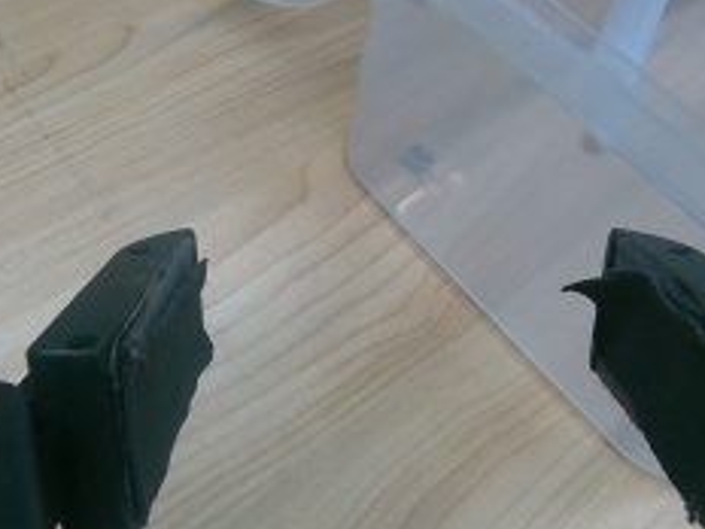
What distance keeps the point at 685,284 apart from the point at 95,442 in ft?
0.251

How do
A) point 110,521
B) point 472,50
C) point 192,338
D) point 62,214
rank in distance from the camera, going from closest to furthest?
point 110,521, point 192,338, point 472,50, point 62,214

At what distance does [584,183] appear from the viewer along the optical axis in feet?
0.524

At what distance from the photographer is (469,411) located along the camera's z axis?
20.2 centimetres

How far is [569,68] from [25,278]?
0.167 metres

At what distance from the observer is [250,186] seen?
23.6 cm

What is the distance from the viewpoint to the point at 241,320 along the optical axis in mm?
208

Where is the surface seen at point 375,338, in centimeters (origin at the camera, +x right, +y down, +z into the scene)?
(0.7, 2.4, 21.1)

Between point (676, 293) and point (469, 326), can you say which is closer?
point (676, 293)

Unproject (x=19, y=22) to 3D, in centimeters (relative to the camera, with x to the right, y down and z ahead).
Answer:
(-13.1, -9.5, 26.2)

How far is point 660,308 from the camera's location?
0.088m

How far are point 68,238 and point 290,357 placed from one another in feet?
0.271

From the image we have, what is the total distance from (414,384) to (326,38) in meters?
0.157

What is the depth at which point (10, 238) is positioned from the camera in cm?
21.2

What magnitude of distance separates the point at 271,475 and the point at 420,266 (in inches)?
3.45

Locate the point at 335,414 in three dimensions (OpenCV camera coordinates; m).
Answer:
(-0.005, 0.045, 0.196)

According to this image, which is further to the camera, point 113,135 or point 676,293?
point 113,135

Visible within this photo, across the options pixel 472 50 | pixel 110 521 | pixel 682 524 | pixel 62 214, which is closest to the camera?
pixel 110 521

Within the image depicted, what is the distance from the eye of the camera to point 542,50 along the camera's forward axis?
0.144 meters

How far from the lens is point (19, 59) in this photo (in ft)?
0.827

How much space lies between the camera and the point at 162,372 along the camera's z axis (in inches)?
3.33

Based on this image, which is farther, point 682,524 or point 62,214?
point 62,214

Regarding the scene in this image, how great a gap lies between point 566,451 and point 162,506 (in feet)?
0.392
